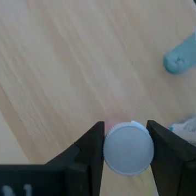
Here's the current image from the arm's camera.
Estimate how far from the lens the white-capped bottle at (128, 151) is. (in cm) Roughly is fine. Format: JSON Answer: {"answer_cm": 9}
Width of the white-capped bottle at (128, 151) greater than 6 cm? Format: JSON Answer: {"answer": false}
